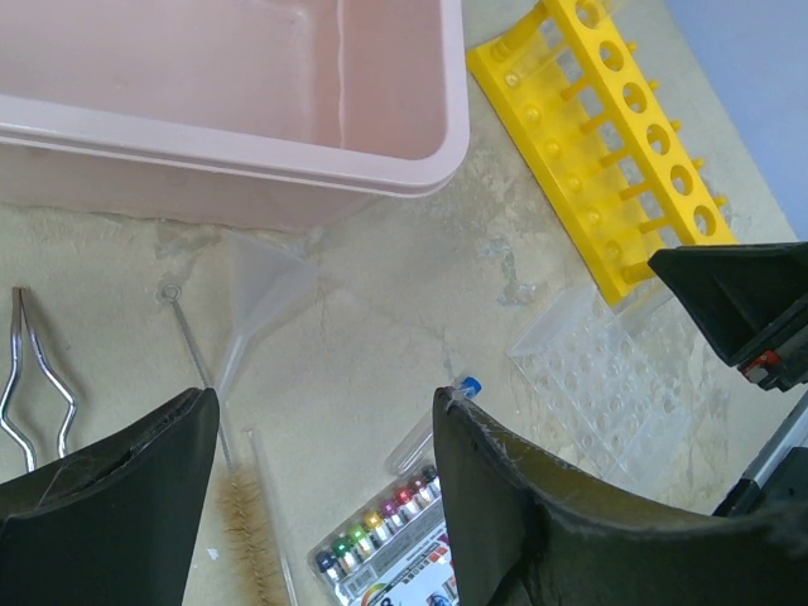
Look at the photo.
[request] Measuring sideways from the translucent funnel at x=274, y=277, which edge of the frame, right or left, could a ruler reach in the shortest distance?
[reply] left
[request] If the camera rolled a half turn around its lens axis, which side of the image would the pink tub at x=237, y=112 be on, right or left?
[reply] right
